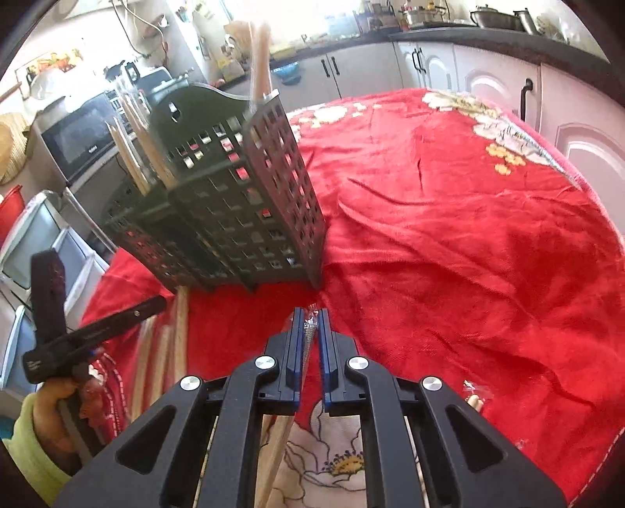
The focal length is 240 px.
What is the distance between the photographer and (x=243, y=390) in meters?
0.062

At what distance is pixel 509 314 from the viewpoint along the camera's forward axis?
0.101 m

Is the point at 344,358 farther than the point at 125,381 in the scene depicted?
No

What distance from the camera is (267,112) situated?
0.117m

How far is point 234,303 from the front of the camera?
0.189 meters

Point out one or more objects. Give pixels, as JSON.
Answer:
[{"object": "thin wrapped stick", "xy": [309, 338]}]

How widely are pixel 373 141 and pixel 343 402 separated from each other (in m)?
0.294

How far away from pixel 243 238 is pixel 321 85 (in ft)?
4.895

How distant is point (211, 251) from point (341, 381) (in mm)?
134

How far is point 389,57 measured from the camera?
99.5 cm

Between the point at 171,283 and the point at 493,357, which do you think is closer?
the point at 493,357

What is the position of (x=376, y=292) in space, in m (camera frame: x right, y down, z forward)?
(0.042, 0.022, 0.146)

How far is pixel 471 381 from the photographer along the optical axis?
0.094 m

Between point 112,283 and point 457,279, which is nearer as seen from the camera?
point 457,279

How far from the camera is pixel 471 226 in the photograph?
140 mm

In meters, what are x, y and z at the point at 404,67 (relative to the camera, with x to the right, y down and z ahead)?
(0.533, -1.079, 0.971)

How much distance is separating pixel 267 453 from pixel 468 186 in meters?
0.249

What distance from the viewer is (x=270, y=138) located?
120 mm
